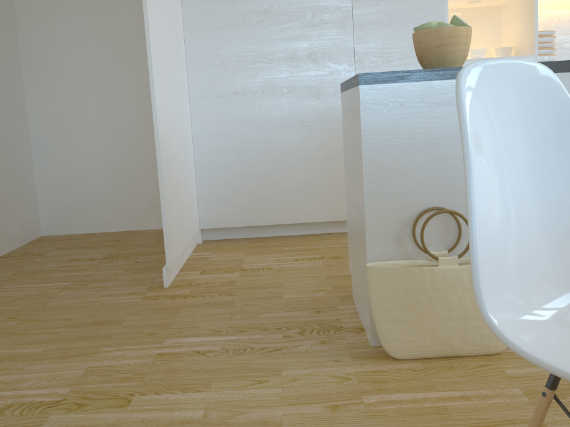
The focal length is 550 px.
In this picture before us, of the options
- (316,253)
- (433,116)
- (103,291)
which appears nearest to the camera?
(433,116)

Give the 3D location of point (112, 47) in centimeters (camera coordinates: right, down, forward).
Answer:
(-131, -126, 410)

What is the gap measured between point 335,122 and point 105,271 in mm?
1712

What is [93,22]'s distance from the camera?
13.3ft

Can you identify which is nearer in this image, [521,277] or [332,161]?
[521,277]

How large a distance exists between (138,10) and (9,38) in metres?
0.96

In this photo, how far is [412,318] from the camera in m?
1.80

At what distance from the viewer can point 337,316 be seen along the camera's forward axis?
226 centimetres

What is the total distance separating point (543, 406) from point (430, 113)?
1.16 metres

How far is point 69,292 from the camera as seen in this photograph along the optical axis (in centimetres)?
282

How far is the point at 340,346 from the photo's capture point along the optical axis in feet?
6.51

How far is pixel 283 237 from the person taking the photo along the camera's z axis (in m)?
3.79

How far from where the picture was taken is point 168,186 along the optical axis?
9.27 feet

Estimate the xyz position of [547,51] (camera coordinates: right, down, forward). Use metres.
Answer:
(1.85, -1.15, 3.82)

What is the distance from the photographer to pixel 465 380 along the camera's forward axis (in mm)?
1690

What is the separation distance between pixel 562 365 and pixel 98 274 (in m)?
2.77

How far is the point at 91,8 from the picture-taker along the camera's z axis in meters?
4.05

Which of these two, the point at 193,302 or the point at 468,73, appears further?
the point at 193,302

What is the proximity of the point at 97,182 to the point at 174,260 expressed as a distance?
1727mm

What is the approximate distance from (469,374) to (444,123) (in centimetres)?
81

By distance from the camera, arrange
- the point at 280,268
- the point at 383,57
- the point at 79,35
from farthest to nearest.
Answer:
the point at 79,35 > the point at 383,57 > the point at 280,268

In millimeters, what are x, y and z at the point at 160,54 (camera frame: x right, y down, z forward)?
(-643, -823, 2802)

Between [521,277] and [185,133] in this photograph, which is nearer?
[521,277]
